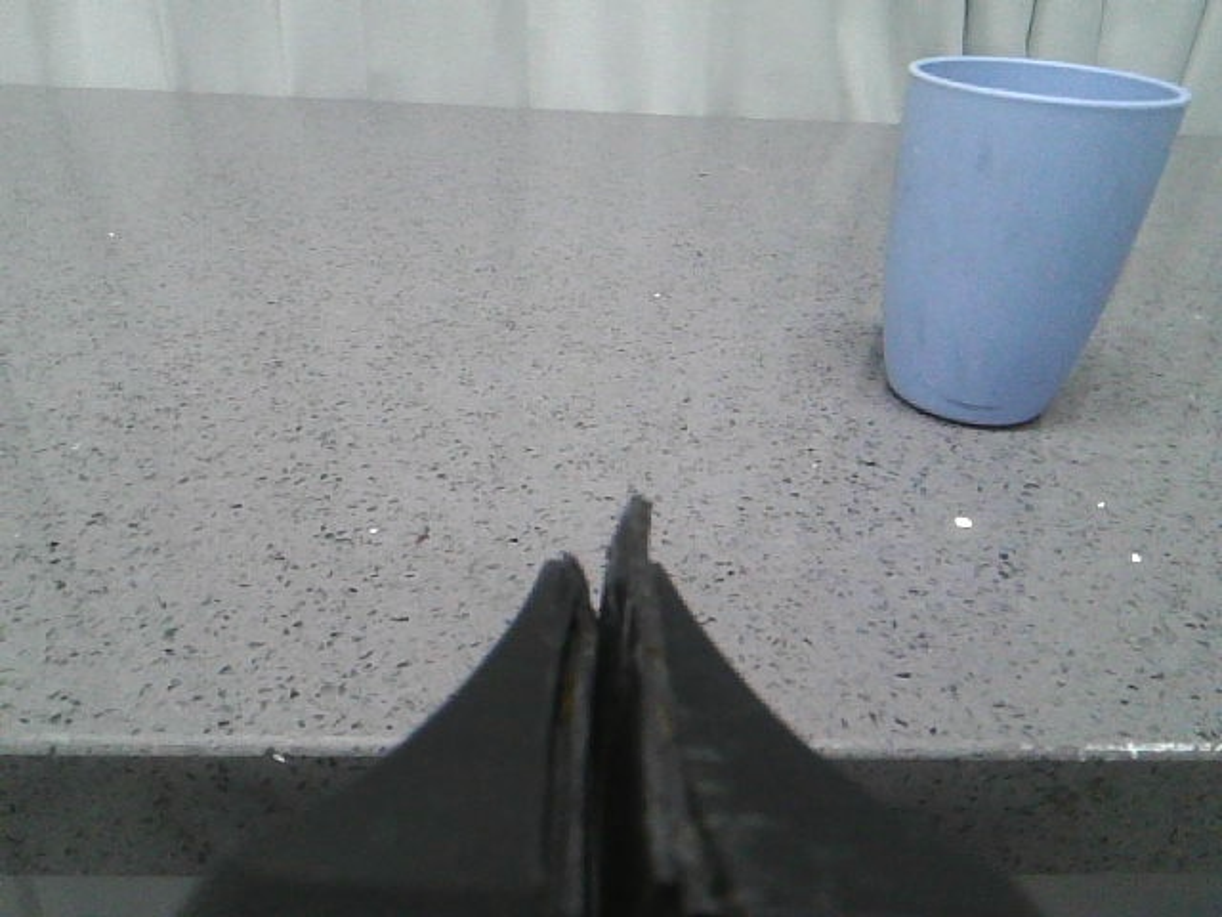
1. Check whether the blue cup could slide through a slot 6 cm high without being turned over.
Nope.
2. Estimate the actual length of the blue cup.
12.0 cm.
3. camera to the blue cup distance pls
26.0 cm.
